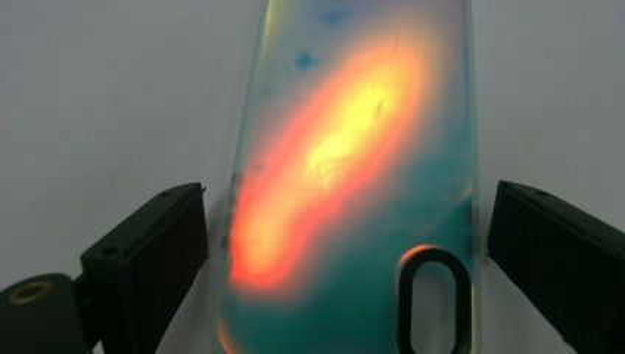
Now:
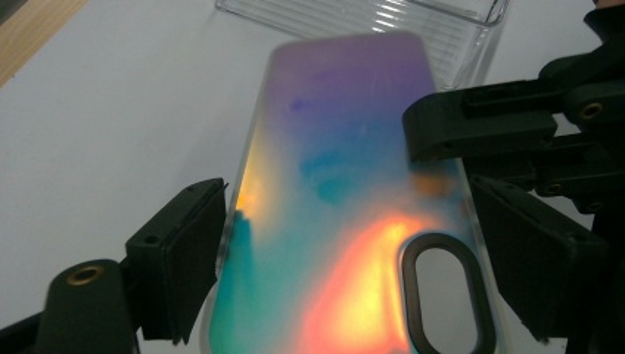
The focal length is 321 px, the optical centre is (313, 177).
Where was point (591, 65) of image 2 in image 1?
moved
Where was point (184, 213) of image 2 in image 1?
on the gripper
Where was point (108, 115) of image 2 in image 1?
out of view
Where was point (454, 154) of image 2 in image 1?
moved
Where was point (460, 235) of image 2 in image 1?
moved
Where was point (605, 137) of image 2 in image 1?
moved
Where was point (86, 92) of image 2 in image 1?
out of view
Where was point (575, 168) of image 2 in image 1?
moved
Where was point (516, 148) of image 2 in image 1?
moved
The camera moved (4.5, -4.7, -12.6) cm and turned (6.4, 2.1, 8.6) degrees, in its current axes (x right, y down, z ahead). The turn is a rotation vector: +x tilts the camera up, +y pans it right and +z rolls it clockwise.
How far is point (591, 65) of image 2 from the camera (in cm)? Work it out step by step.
In image 1: it moved, so can't triangulate
Depth ≈ 8.7 cm
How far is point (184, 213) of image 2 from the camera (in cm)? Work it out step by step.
In image 1: it moves with the camera, so can't triangulate
Depth ≈ 7.8 cm
